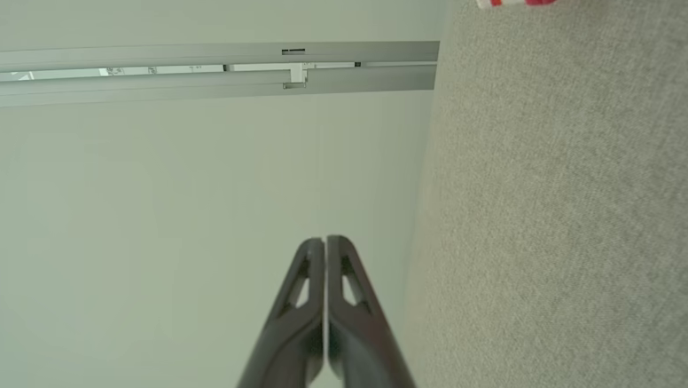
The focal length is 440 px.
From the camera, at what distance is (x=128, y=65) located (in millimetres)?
646

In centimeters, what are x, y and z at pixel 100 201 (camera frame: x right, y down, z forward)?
(-42.8, 1.3, 74.0)

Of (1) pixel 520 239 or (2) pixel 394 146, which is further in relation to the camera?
(2) pixel 394 146

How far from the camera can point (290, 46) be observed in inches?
26.21

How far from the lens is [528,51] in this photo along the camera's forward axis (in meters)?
0.235

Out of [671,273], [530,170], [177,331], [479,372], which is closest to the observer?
[671,273]

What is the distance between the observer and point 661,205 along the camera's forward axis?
0.156m

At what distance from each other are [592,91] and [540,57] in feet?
0.145

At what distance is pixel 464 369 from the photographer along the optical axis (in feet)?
1.054

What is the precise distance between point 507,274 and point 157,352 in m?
0.895

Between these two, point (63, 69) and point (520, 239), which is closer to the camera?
point (520, 239)

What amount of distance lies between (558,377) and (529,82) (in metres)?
0.147

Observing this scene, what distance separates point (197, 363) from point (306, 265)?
3.269 ft

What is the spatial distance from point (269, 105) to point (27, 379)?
2.835ft

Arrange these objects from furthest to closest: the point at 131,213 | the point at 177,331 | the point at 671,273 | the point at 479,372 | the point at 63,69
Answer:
the point at 177,331, the point at 131,213, the point at 63,69, the point at 479,372, the point at 671,273

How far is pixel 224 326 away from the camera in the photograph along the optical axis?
91.3 cm

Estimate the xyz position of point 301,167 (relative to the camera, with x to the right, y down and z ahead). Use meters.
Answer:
(-0.073, -0.044, 0.761)

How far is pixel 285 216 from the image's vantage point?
0.802m

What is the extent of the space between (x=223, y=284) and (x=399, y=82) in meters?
0.509

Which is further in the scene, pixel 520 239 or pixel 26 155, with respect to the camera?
pixel 26 155

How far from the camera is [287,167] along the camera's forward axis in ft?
2.485

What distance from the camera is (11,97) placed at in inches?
25.03

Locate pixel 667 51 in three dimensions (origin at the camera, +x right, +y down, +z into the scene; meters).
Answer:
(0.108, -0.047, 0.153)
